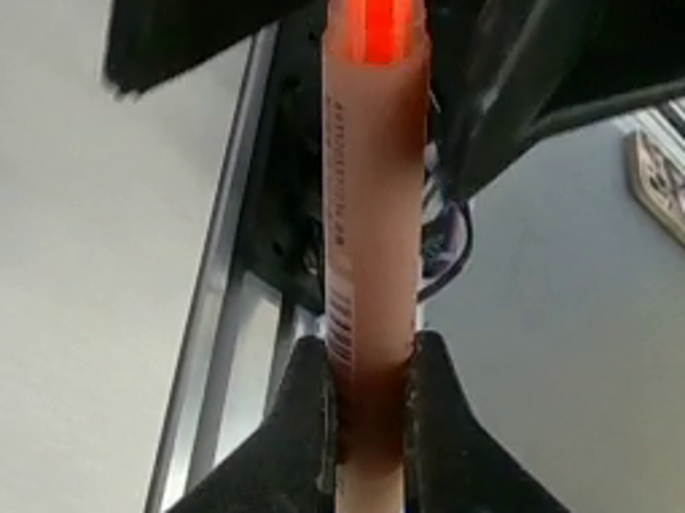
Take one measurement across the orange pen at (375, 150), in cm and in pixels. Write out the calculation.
Actual size ~ 1.0 cm
Edge pixels: (323, 150), (423, 150)
Size in the image = 423 - 323 = 100 px
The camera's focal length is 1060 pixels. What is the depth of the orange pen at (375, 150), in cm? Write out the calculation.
Depth = focal length * actual size / size in the image = 1060 * 1.0 / 100 = 10.6 cm
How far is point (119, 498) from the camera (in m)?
0.349
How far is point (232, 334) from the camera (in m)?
0.421
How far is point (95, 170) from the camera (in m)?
0.403
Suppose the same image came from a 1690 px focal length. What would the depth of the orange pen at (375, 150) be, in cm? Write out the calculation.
Depth = focal length * actual size / size in the image = 1690 * 1.0 / 100 = 16.9 cm
